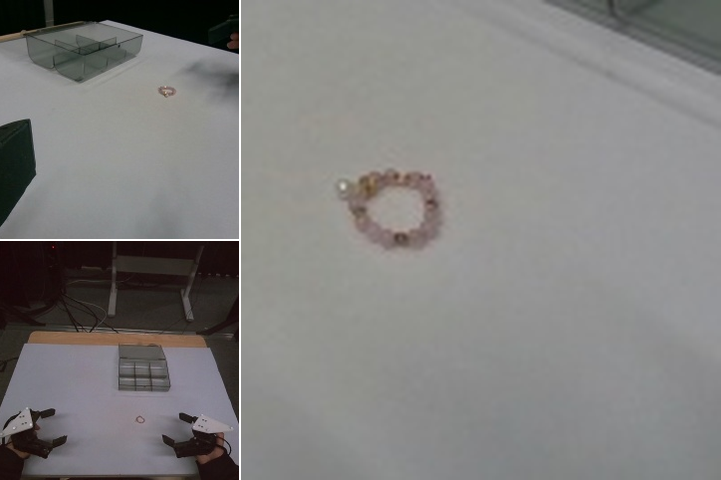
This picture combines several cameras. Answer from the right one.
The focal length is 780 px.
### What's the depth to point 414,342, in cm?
18.2 centimetres

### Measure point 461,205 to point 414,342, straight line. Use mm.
47 millimetres

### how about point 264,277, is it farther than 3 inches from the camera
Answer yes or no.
yes

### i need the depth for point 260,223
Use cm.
20.8 centimetres

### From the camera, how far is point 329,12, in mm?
285 millimetres

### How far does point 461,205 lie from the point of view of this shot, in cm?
21.3 centimetres

